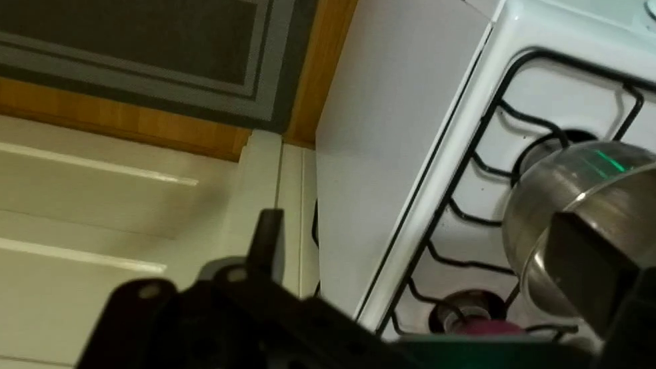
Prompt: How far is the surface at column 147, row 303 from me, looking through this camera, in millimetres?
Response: roughly 103 mm

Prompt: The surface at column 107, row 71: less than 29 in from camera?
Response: no

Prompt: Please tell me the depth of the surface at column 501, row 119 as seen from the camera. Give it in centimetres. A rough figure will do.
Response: roughly 53 cm

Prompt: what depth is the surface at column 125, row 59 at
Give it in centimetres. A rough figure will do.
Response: roughly 126 cm

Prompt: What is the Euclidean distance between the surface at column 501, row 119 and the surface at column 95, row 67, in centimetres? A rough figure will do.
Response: roughly 111 cm

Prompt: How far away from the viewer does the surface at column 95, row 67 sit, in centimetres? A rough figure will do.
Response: roughly 127 cm

